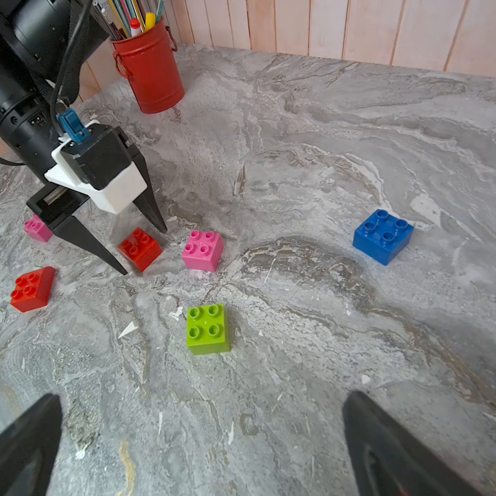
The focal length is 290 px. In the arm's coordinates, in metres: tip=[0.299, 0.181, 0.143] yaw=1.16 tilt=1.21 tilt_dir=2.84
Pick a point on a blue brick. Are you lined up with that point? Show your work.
Blue brick: at (383, 234)
Going straight down, the gripper lands at: (262, 469)
Gap right in the image ≈ 0.120 m
Gap up in the image ≈ 0.143 m
Image right, in the arm's axes = (cos(yaw), sin(yaw)) = (cos(1.16), sin(1.16)) = (0.399, 0.917)
Image up, in the arm's axes = (-sin(yaw), cos(yaw)) = (-0.917, 0.399)
Move = gap right · image right + gap up · image up = 0.120 · (0.399, 0.917) + 0.143 · (-0.917, 0.399) = (-0.083, 0.167) m
Goal = tip + move = (0.299, 0.181) + (-0.083, 0.167) = (0.216, 0.348) m
Distance to move = √((-0.083)² + 0.167²) = 0.186 m
Lined up (within 0.02 m)? 0.186 ≥ 0.02, so no
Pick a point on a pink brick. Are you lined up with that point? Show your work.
Pink brick: at (205, 245)
Going straight down, the gripper lands at: (262, 469)
Gap right in the image ≈ -0.034 m
Gap up in the image ≈ 0.170 m
Image right, in the arm's axes = (cos(yaw), sin(yaw)) = (cos(1.16), sin(1.16)) = (0.399, 0.917)
Image up, in the arm's axes = (-sin(yaw), cos(yaw)) = (-0.917, 0.399)
Move = gap right · image right + gap up · image up = -0.034 · (0.399, 0.917) + 0.170 · (-0.917, 0.399) = (-0.169, 0.037) m
Goal = tip + move = (0.299, 0.181) + (-0.169, 0.037) = (0.130, 0.218) m
Distance to move = √((-0.169)² + 0.037²) = 0.173 m
Lined up (within 0.02 m)? 0.173 ≥ 0.02, so no
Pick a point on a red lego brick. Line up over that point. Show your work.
Red lego brick: at (30, 296)
Going straight down, the gripper lands at: (262, 469)
Gap right in the image ≈ -0.233 m
Gap up in the image ≈ 0.146 m
Image right, in the arm's axes = (cos(yaw), sin(yaw)) = (cos(1.16), sin(1.16)) = (0.399, 0.917)
Image up, in the arm's axes = (-sin(yaw), cos(yaw)) = (-0.917, 0.399)
Move = gap right · image right + gap up · image up = -0.233 · (0.399, 0.917) + 0.146 · (-0.917, 0.399) = (-0.227, -0.155) m
Goal = tip + move = (0.299, 0.181) + (-0.227, -0.155) = (0.072, 0.026) m
Distance to move = √((-0.227)² + (-0.155)²) = 0.275 m
Lined up to begin with (within 0.02 m)? 0.275 ≥ 0.02, so no
